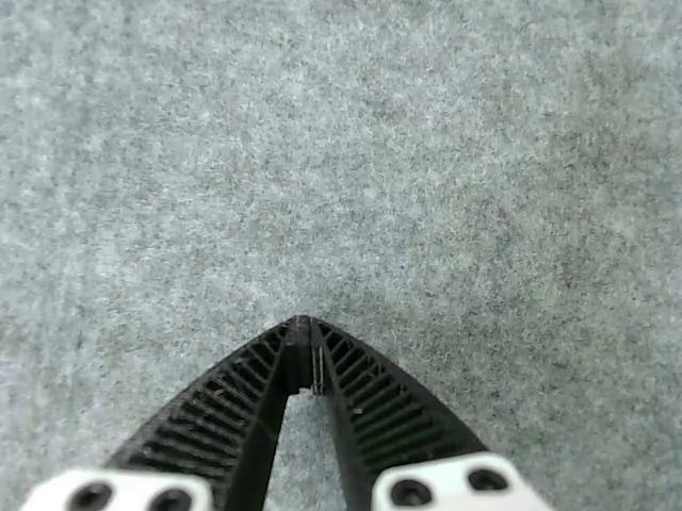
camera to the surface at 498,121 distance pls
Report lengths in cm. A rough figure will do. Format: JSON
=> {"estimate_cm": 14}
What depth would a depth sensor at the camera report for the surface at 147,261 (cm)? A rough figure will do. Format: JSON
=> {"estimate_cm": 14}
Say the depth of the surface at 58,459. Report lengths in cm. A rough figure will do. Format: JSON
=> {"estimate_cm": 14}
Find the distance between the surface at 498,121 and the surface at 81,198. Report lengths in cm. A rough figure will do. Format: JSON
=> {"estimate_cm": 12}
